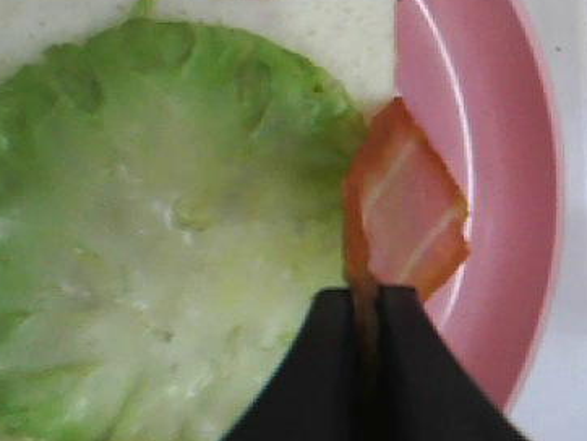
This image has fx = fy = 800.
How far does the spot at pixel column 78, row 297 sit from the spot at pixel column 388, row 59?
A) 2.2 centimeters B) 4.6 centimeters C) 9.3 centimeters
C)
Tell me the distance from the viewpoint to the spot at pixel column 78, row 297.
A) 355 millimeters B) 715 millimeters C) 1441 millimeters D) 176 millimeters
D)
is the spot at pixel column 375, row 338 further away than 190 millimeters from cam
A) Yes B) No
B)
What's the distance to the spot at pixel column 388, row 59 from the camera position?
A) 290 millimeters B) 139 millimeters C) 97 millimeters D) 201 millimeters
D)
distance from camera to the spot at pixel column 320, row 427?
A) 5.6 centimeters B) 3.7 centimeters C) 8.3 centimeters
C)
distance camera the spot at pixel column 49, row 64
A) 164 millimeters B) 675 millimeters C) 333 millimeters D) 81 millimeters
A)
